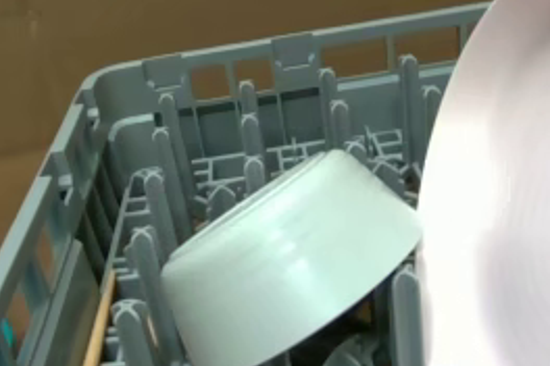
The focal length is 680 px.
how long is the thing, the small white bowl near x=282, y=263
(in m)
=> 0.098
